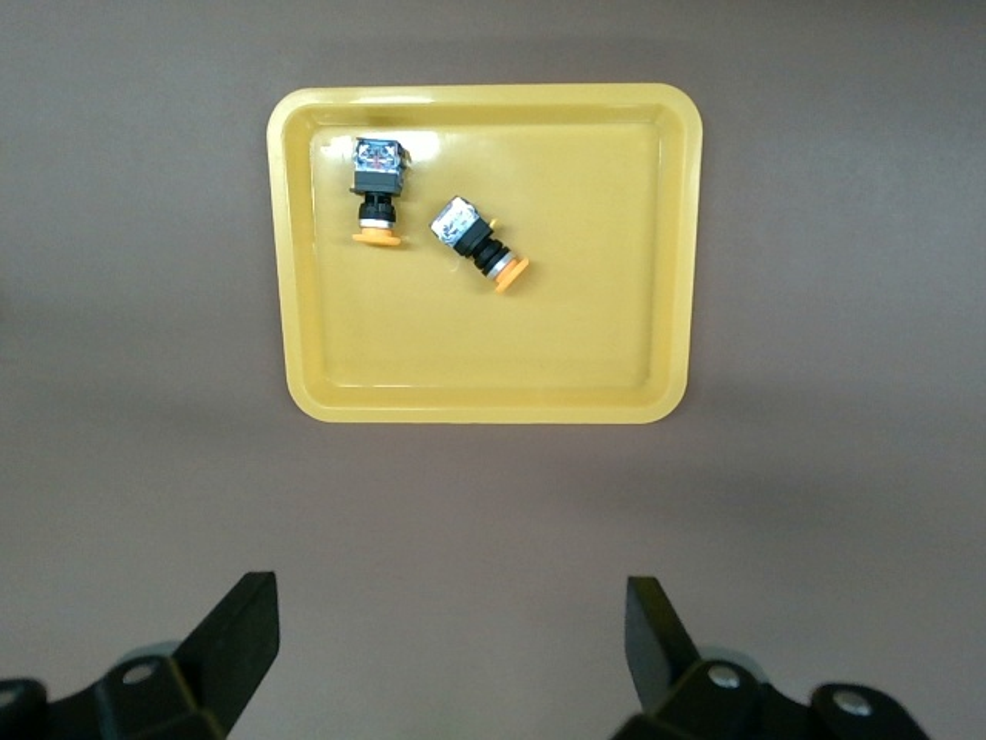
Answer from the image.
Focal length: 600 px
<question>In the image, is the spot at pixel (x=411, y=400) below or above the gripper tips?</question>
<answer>Above.</answer>
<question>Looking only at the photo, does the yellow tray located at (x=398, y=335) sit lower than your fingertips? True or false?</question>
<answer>False.</answer>
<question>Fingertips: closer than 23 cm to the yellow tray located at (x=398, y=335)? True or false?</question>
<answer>False.</answer>
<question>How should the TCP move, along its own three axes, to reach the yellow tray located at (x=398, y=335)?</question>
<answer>7.1 cm left; 5.0 cm up; 36.4 cm forward.</answer>
